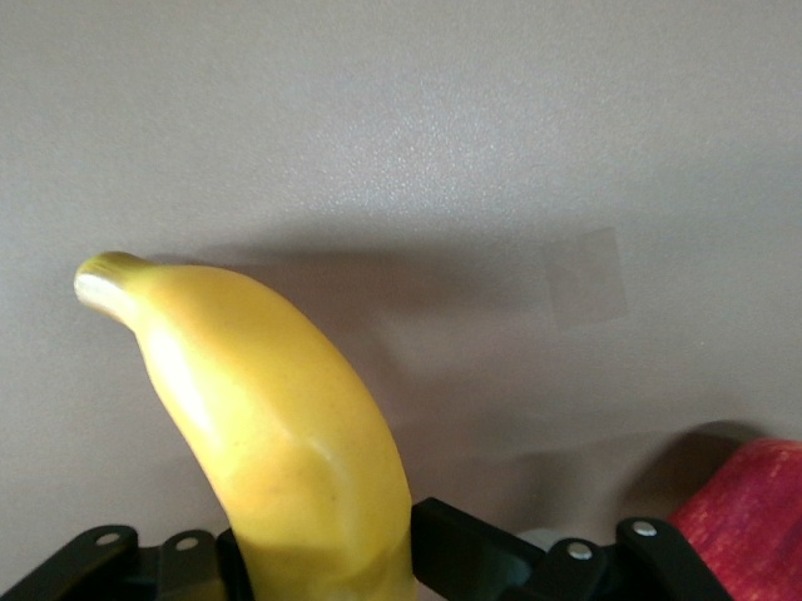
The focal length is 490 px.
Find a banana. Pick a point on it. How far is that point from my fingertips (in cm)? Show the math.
Where the fingertips would meet: at (374, 489), depth ≈ 16.4 cm
Banana: at (285, 431), depth ≈ 9.8 cm
Forward = object depth - fingertip depth = 9.8 - 16.4 = -6.6 cm
Right of the fingertips ≈ -1.4 cm
Down from the fingertips ≈ -3.7 cm
Total distance = √(forward² + right² + down²) = √((-6.6)² + (-1.4)² + (-3.7)²) = 7.7 cm
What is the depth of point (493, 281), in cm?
15.3
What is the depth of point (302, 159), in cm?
14.5
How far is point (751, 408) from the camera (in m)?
0.16
